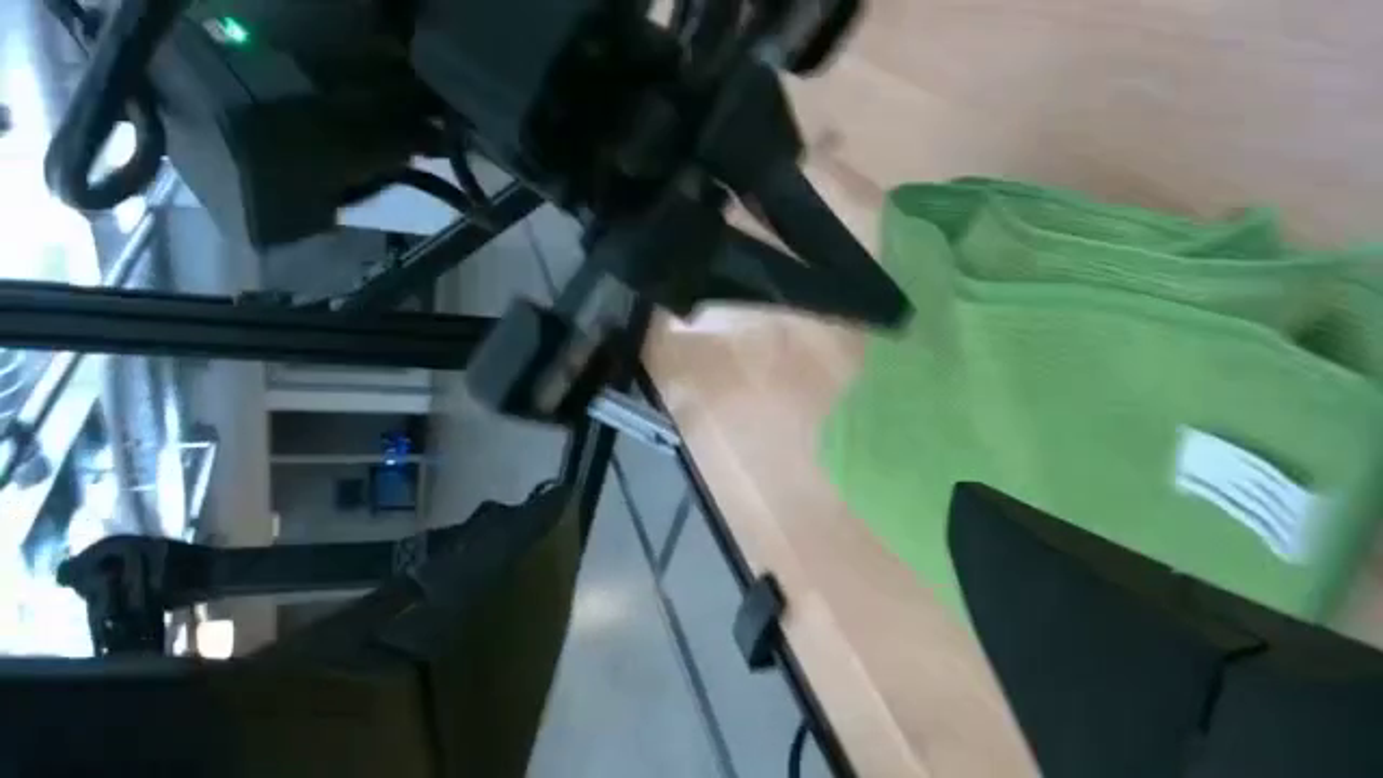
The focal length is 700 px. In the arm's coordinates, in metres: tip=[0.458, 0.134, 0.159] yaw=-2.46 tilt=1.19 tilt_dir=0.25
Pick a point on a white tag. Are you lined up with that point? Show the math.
White tag: pixel (1226, 476)
Where the gripper would land, going straight down: (1251, 484)
Gap right in the picture ≈ -0.006 m
Gap up in the picture ≈ 0.001 m
Picture right, in the arm's axes = (cos(yaw), sin(yaw)) = (cos(-2.46), sin(-2.46)) = (-0.777, -0.630)
Picture up, in the arm's axes = (-sin(yaw), cos(yaw)) = (0.630, -0.777)
Move = gap right × picture right + gap up × picture up = -0.006 × (-0.777, -0.630) + 0.001 × (0.630, -0.777) = (0.005, 0.003) m
Target = tip + move = (0.458, 0.134) + (0.005, 0.003) = (0.463, 0.137) m
Length of the move = √(0.005² + 0.003²) = 0.006 m
Lined up (within 0.02 m)? 0.006 < 0.02, so yes
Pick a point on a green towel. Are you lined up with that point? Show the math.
Green towel: pixel (1131, 368)
Where the gripper would land, going straight down: (1251, 484)
Gap right in the picture ≈ -0.023 m
Gap up in the picture ≈ 0.029 m
Picture right, in the arm's axes = (cos(yaw), sin(yaw)) = (cos(-2.46), sin(-2.46)) = (-0.777, -0.630)
Picture up, in the arm's axes = (-sin(yaw), cos(yaw)) = (0.630, -0.777)
Move = gap right × picture right + gap up × picture up = -0.023 × (-0.777, -0.630) + 0.029 × (0.630, -0.777) = (0.036, -0.008) m
Target = tip + move = (0.458, 0.134) + (0.036, -0.008) = (0.494, 0.126) m
Length of the move = √(0.036² + (-0.008)²) = 0.037 m
Lined up (within 0.02 m)? 0.037 ≥ 0.02, so no
